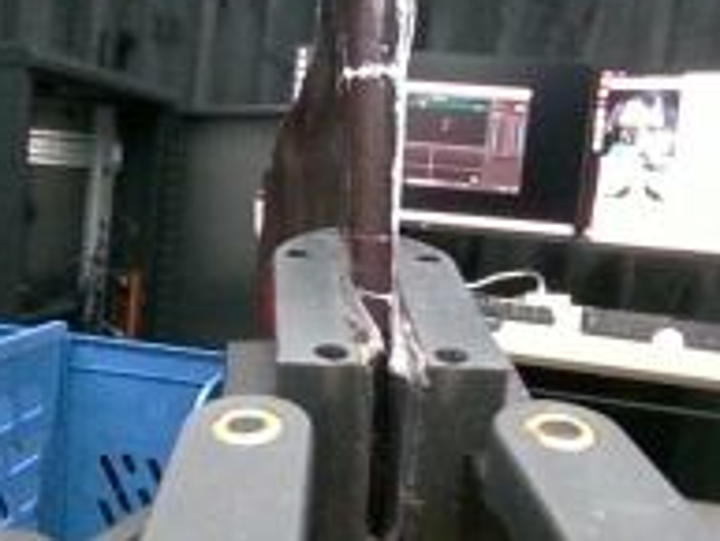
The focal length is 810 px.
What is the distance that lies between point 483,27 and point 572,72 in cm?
34.1

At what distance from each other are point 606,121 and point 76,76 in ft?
3.438

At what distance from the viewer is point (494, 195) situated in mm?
1710

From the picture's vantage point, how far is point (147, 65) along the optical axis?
2087 millimetres

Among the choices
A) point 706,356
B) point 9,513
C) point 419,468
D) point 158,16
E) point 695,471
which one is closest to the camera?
point 419,468

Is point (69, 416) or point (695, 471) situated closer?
point (69, 416)

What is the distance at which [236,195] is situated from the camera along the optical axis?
1831mm

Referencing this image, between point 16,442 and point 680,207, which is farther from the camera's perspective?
point 680,207

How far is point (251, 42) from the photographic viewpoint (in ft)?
6.685

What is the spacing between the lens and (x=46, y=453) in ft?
1.031

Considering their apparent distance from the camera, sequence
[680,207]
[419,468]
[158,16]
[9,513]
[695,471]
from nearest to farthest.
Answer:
1. [419,468]
2. [9,513]
3. [680,207]
4. [695,471]
5. [158,16]

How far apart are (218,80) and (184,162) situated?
0.269m

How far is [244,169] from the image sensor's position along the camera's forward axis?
181.2cm

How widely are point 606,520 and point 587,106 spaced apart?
1.708m

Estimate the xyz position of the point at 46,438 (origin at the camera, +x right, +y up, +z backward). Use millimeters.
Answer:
(-125, -67, -313)

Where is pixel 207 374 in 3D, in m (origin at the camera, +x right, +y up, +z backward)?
(-0.061, -0.041, -0.316)

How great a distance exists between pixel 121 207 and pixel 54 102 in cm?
30.1

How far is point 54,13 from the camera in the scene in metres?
2.116

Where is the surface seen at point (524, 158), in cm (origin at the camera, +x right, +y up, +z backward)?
(33.2, 23.0, -170.4)

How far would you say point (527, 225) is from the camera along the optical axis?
1.701 meters

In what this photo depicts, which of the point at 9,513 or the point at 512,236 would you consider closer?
the point at 9,513

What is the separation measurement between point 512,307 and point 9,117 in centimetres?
100.8

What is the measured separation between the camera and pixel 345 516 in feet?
0.269
